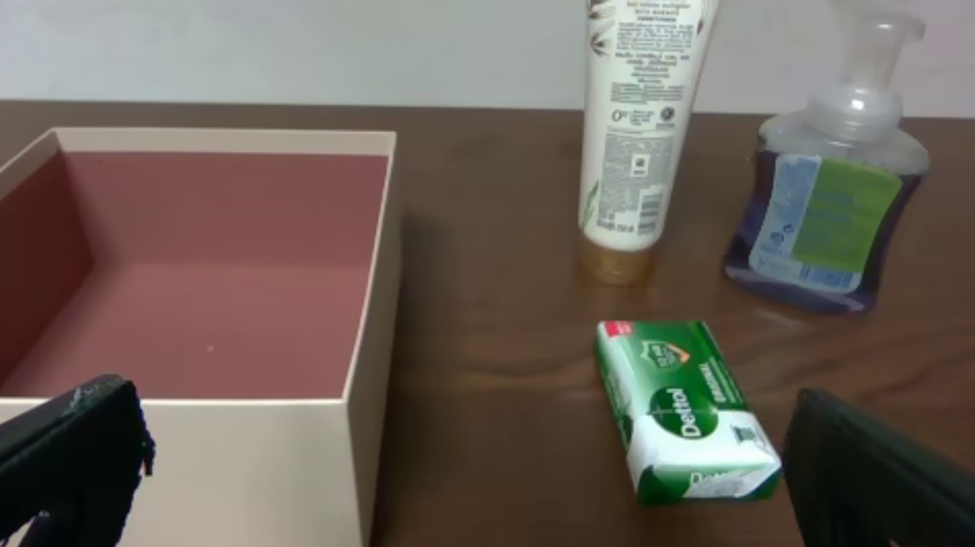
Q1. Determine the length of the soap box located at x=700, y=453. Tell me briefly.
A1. Maybe 83 mm.

